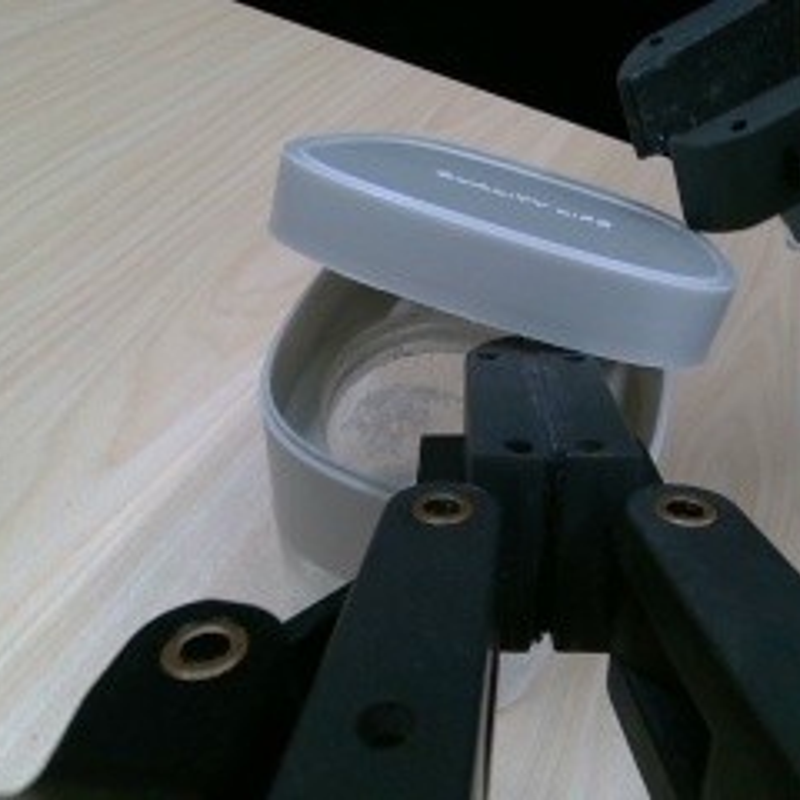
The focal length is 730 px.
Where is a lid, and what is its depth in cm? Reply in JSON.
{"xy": [445, 225], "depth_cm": 10.3}
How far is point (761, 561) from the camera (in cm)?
6.6
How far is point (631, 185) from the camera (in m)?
0.378
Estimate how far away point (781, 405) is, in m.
0.289
